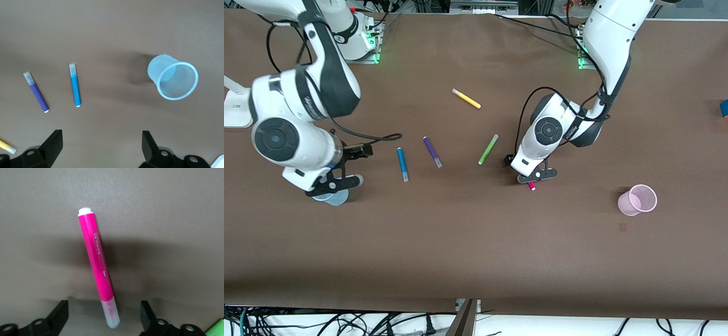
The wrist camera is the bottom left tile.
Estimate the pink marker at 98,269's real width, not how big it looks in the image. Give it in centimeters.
1.5
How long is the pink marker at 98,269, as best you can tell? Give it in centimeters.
13.9
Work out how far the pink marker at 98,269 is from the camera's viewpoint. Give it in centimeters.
13.9
